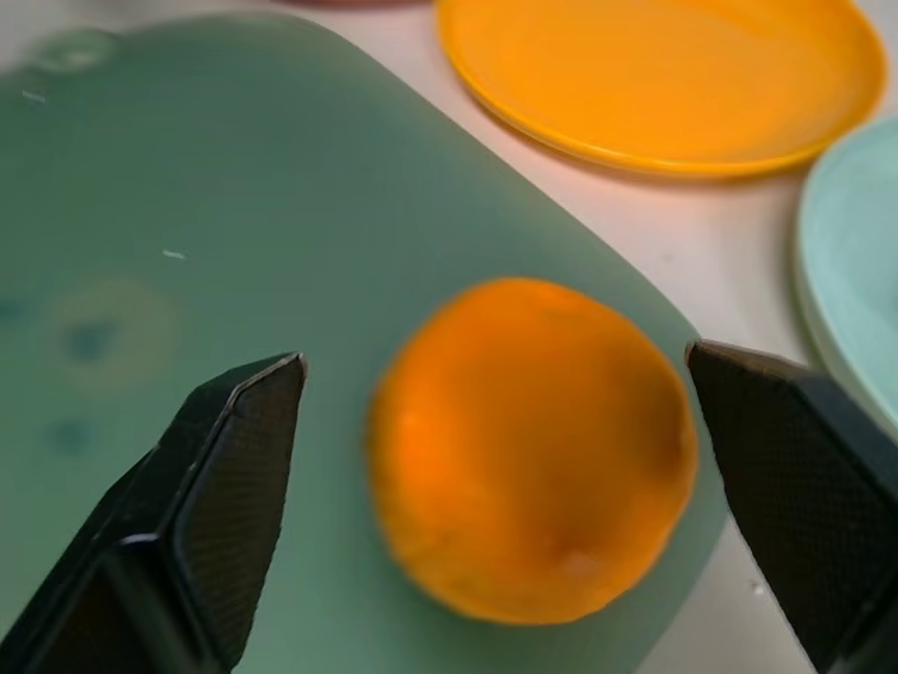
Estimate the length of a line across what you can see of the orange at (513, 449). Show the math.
Actual size ~ 6.4 cm
Endpoints: (382, 381), (671, 532)
Apparent size = sqrt((671 - 382)**2 + (532 - 381)**2) = 326 px
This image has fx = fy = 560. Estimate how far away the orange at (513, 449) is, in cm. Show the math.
Distance = focal length * actual size / apparent size = 560 * 6.4 / 326 = 11.0 cm
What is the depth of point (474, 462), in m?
0.103
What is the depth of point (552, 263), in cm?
19.9
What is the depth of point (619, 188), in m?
0.221
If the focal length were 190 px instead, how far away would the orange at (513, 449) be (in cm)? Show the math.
Distance = focal length * actual size / apparent size = 190 * 6.4 / 326 = 3.7 cm
